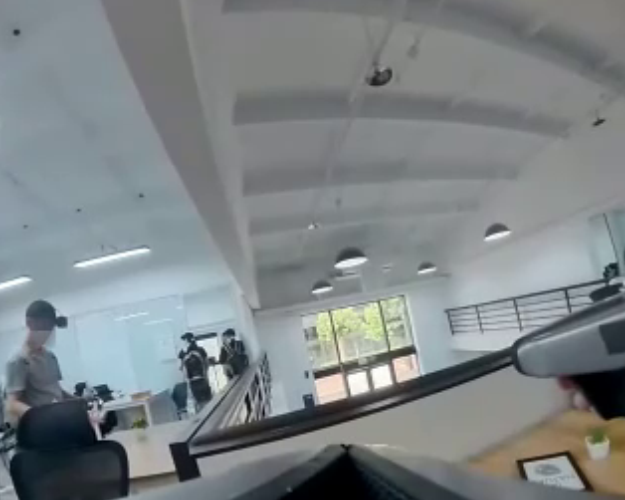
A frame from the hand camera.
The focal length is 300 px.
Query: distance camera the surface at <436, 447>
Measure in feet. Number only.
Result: 2.3
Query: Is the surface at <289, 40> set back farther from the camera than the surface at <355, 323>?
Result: no
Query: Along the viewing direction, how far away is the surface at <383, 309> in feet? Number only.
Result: 22.8
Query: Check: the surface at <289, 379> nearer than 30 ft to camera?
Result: yes
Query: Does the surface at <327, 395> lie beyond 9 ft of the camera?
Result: yes
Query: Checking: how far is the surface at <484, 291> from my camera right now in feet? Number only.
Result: 22.5
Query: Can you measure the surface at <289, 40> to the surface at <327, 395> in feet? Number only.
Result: 20.9
